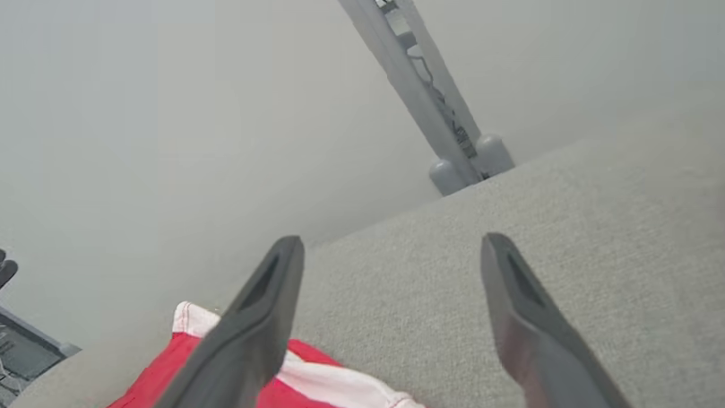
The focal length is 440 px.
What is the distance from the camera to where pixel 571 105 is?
1.821ft

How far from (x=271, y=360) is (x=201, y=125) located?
59.6 cm

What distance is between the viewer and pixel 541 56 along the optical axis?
52.1 centimetres

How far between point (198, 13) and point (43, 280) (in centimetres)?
64.2

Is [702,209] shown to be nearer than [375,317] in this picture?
Yes

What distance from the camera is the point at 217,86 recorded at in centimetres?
58.6

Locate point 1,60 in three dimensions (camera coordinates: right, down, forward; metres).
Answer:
(-0.481, -0.191, 0.585)

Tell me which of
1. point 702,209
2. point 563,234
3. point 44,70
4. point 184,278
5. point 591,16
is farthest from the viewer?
point 184,278

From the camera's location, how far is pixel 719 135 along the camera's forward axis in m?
0.238

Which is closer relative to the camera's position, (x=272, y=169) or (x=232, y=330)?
(x=232, y=330)

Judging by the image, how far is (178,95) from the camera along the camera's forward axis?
599mm

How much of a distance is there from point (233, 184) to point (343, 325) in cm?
44.0

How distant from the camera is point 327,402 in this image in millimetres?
215

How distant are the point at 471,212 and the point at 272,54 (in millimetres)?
359

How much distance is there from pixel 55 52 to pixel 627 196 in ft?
2.199

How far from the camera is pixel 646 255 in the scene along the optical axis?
208 mm

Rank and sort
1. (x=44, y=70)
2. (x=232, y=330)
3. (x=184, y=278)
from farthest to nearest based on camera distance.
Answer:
(x=184, y=278) → (x=44, y=70) → (x=232, y=330)

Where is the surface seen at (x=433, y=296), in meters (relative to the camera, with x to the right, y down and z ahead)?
(0.043, 0.056, 0.273)

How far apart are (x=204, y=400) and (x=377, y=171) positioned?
59.2 cm

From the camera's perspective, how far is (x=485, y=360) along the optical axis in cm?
21.8

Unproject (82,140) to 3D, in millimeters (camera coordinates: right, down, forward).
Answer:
(-410, -94, 656)

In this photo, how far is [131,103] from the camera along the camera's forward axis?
612mm
